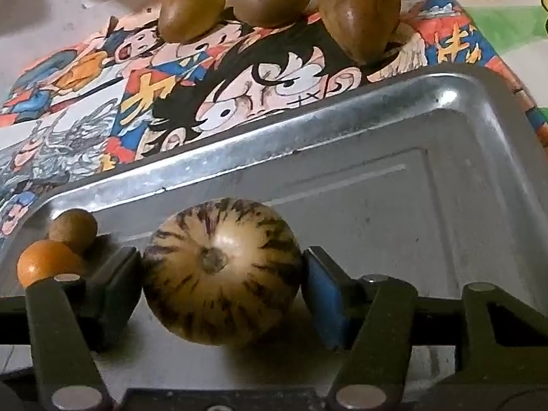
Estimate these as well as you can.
Moving the striped fruit at (223, 263) over to the metal tray at (425, 179) requires a horizontal shift in the frame to the right.
the striped fruit at (223, 263) is the destination; in depth from the camera, the orange at (46, 257) goes closer
The horizontal direction the orange at (46, 257) must move in the image to reach the metal tray at (425, 179) is right.
Relative to the striped fruit at (223, 263), the metal tray at (425, 179) in camera depth is farther.
The way the orange at (46, 257) must go, vertically in the frame, to land at the metal tray at (425, 179) is up.
The metal tray at (425, 179) is the target; the vertical direction the striped fruit at (223, 263) needs to travel in the image is up.
